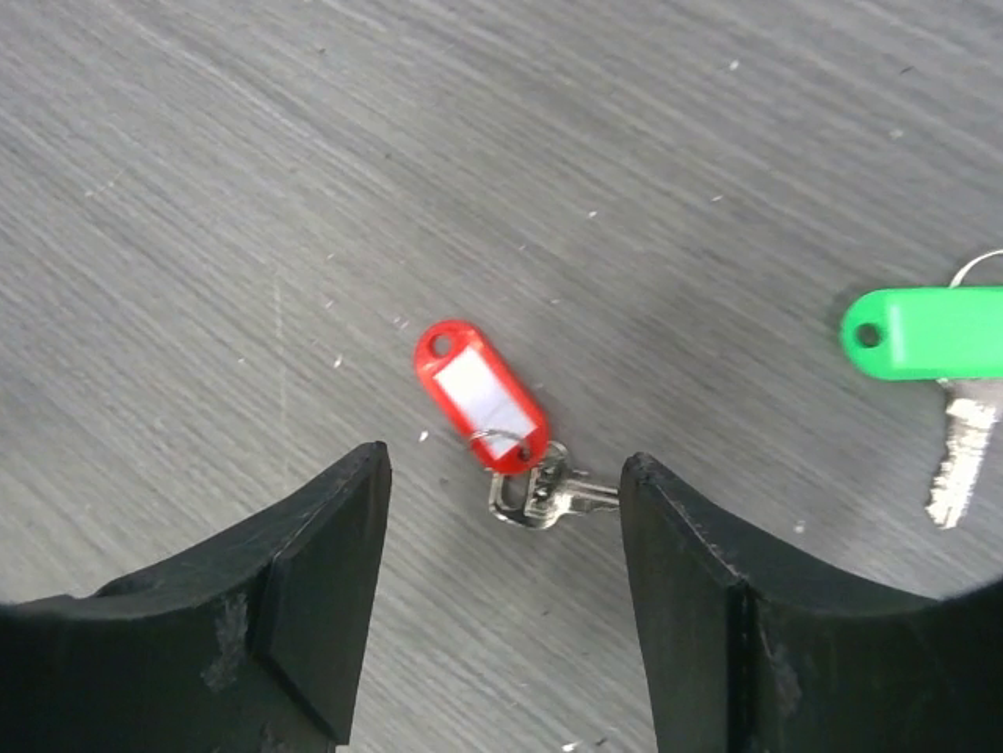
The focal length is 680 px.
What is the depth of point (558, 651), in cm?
18.5
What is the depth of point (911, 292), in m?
0.16
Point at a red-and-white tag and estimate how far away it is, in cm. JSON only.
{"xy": [470, 383], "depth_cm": 18.9}
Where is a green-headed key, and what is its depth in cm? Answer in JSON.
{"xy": [922, 333], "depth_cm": 15.6}
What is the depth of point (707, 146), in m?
0.18
